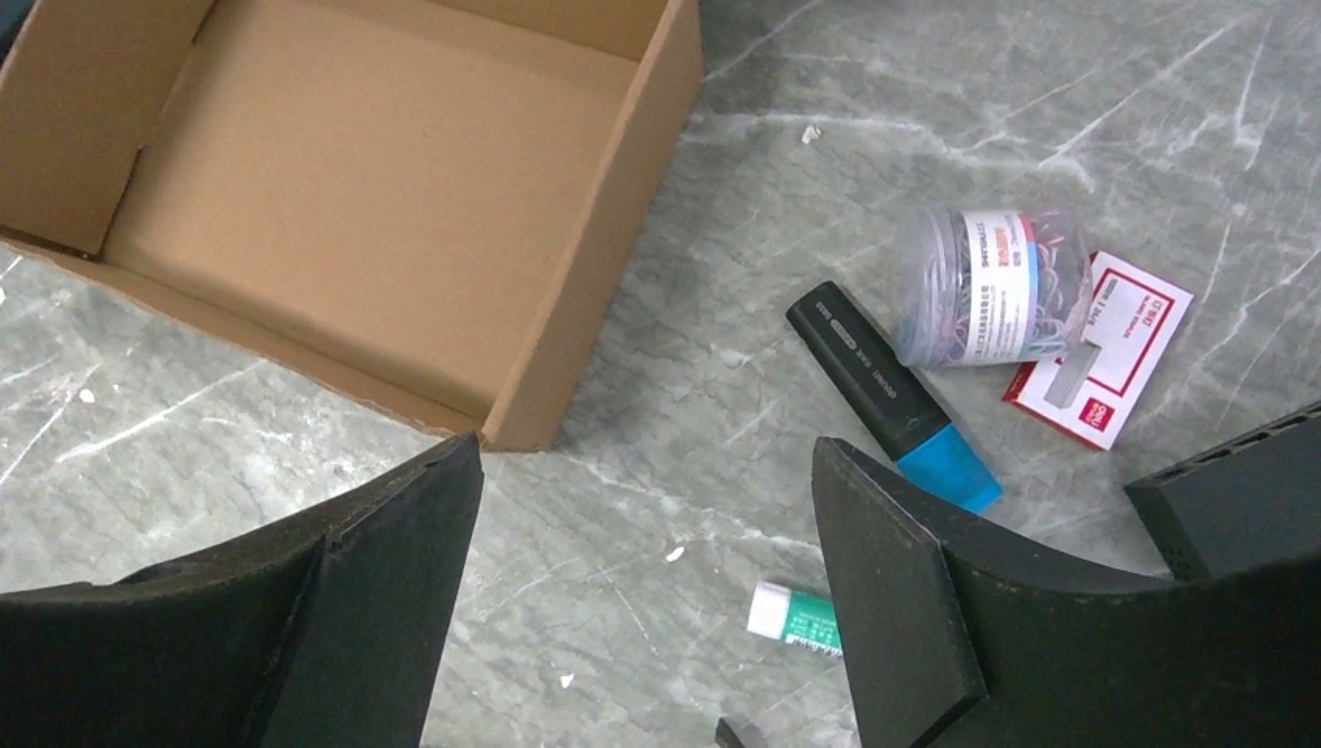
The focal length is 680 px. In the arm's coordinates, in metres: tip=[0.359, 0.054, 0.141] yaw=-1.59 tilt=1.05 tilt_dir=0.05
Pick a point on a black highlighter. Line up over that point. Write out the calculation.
Black highlighter: pixel (890, 391)
Where the gripper would land: (699, 472)
Error right in the image ≈ 0.075 m
Error up in the image ≈ 0.030 m
Image right, in the arm's axes = (cos(yaw), sin(yaw)) = (cos(-1.59), sin(-1.59)) = (-0.019, -1.000)
Image up, in the arm's axes = (-sin(yaw), cos(yaw)) = (1.000, -0.019)
Move = error right × image right + error up × image up = 0.075 × (-0.019, -1.000) + 0.030 × (1.000, -0.019) = (0.029, -0.076) m
New position = tip + move = (0.359, 0.054) + (0.029, -0.076) = (0.388, -0.022) m
Length of the move = √(0.029² + (-0.076)²) = 0.081 m
Lined up to begin with (within 0.02 m)? 0.081 ≥ 0.02, so no
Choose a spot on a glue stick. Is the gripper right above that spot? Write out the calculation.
Glue stick: pixel (792, 616)
Where the gripper would land: (699, 472)
Error right in the image ≈ 0.036 m
Error up in the image ≈ -0.052 m
Image right, in the arm's axes = (cos(yaw), sin(yaw)) = (cos(-1.59), sin(-1.59)) = (-0.019, -1.000)
Image up, in the arm's axes = (-sin(yaw), cos(yaw)) = (1.000, -0.019)
Move = error right × image right + error up × image up = 0.036 × (-0.019, -1.000) + (-0.052) × (1.000, -0.019) = (-0.053, -0.035) m
New position = tip + move = (0.359, 0.054) + (-0.053, -0.035) = (0.306, 0.019) m
Length of the move = √((-0.053)² + (-0.035)²) = 0.064 m
Lined up (within 0.02 m)? 0.064 ≥ 0.02, so no
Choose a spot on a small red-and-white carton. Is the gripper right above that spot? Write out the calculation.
Small red-and-white carton: pixel (1100, 351)
Where the gripper would land: (699, 472)
Error right in the image ≈ 0.153 m
Error up in the image ≈ 0.045 m
Image right, in the arm's axes = (cos(yaw), sin(yaw)) = (cos(-1.59), sin(-1.59)) = (-0.019, -1.000)
Image up, in the arm's axes = (-sin(yaw), cos(yaw)) = (1.000, -0.019)
Move = error right × image right + error up × image up = 0.153 × (-0.019, -1.000) + 0.045 × (1.000, -0.019) = (0.042, -0.154) m
New position = tip + move = (0.359, 0.054) + (0.042, -0.154) = (0.401, -0.100) m
Length of the move = √(0.042² + (-0.154)²) = 0.160 m
Lined up (within 0.02 m)? 0.160 ≥ 0.02, so no
